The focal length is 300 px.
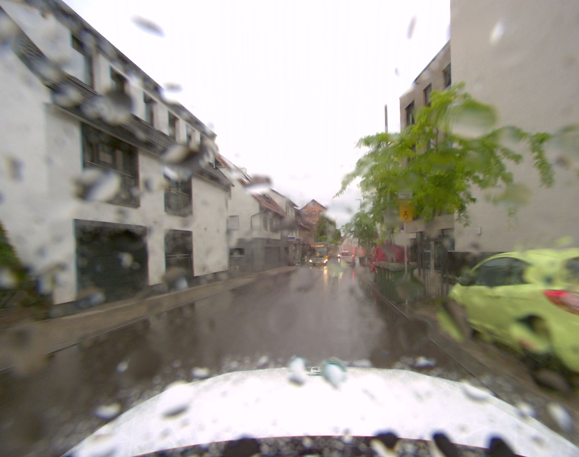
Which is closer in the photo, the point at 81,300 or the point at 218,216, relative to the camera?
the point at 81,300

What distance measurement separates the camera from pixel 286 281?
55.5 feet

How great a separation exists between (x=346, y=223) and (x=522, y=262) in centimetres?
3119

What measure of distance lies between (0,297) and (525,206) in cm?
1490

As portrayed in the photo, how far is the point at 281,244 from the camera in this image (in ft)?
115

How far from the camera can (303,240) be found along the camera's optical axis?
168 feet

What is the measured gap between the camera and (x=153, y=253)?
12.1m

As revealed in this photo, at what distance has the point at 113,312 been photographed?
8794mm

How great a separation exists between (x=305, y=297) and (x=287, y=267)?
23.8 metres

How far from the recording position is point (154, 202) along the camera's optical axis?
489 inches

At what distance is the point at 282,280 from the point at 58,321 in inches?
444

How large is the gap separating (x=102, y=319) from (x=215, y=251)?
9.91 m

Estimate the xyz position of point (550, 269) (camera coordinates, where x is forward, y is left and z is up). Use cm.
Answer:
(315, -296, -46)

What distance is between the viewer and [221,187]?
18896mm

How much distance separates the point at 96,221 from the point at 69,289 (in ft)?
6.85

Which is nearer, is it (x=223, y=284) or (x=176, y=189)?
(x=176, y=189)

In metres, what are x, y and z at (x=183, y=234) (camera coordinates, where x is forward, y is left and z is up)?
(14.72, 4.97, -0.33)

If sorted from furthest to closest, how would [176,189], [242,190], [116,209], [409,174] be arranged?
[242,190], [176,189], [116,209], [409,174]

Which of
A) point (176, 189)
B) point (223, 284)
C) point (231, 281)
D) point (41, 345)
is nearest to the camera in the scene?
point (41, 345)

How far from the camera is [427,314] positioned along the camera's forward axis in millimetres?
6652

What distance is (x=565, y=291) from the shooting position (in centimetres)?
296

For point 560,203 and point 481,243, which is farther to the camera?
point 481,243

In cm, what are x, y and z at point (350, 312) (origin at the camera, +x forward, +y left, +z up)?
(743, -156, -213)
